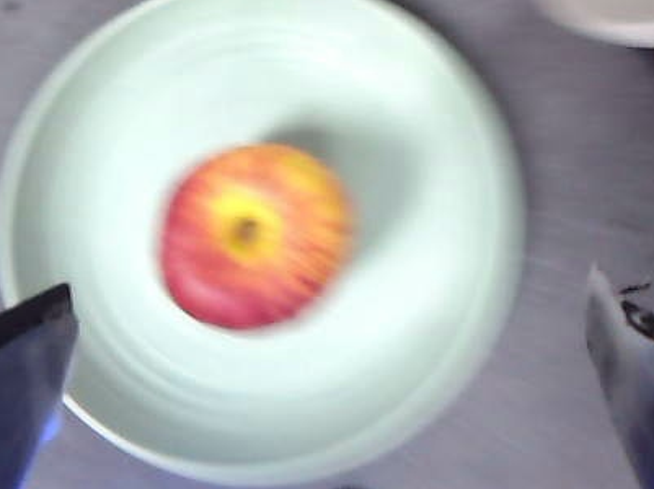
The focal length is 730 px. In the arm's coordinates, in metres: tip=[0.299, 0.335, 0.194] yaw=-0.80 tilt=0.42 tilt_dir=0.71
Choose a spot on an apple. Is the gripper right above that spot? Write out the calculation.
Apple: at (255, 240)
Spot straight below the gripper: (325, 255)
Error right in the image ≈ -0.023 m
Error up in the image ≈ 0.005 m
Image right, in the arm's axes = (cos(yaw), sin(yaw)) = (cos(-0.80), sin(-0.80)) = (0.697, -0.717)
Image up, in the arm's axes = (-sin(yaw), cos(yaw)) = (0.717, 0.697)
Move = error right · image right + error up · image up = -0.023 · (0.697, -0.717) + 0.005 · (0.717, 0.697) = (-0.012, 0.020) m
Goal = tip + move = (0.299, 0.335) + (-0.012, 0.020) = (0.287, 0.355) m
Length of the move = √((-0.012)² + 0.020²) = 0.023 m
Lined up (within 0.02 m)? 0.023 ≥ 0.02, so no
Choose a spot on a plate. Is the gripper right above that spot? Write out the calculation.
Plate: at (222, 64)
Spot straight below the gripper: (325, 255)
Error right in the image ≈ -0.043 m
Error up in the image ≈ 0.074 m
Image right, in the arm's axes = (cos(yaw), sin(yaw)) = (cos(-0.80), sin(-0.80)) = (0.697, -0.717)
Image up, in the arm's axes = (-sin(yaw), cos(yaw)) = (0.717, 0.697)
Move = error right · image right + error up · image up = -0.043 · (0.697, -0.717) + 0.074 · (0.717, 0.697) = (0.023, 0.082) m
Goal = tip + move = (0.299, 0.335) + (0.023, 0.082) = (0.322, 0.417) m
Length of the move = √(0.023² + 0.082²) = 0.085 m
Lined up (within 0.02 m)? 0.085 ≥ 0.02, so no
